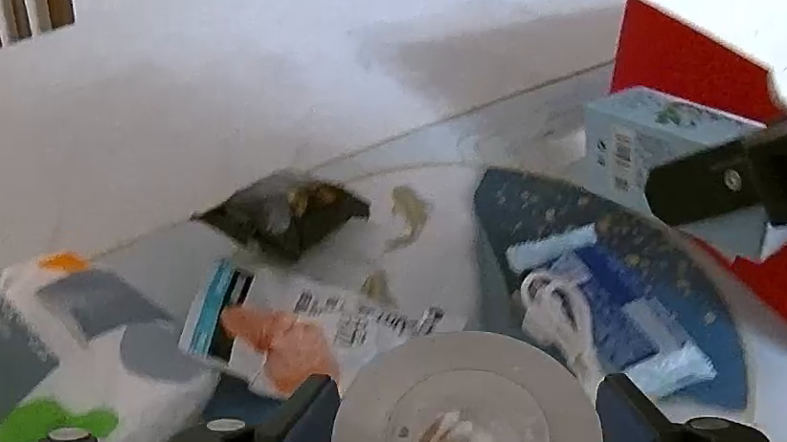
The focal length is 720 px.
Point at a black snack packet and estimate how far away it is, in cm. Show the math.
Location: (285, 213)
Opposite edges: (262, 179), (305, 252)
Size in pixels = √((305 - 262)² + (252 - 179)²) = 85 px
Actual size ≈ 4.0 cm
Distance from the camera = focal length · actual size / size in pixels = 720 · 4.0 / 85 = 33.9 cm
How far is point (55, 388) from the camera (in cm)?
22.0
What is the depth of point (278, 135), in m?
0.417
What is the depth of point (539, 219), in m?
0.370
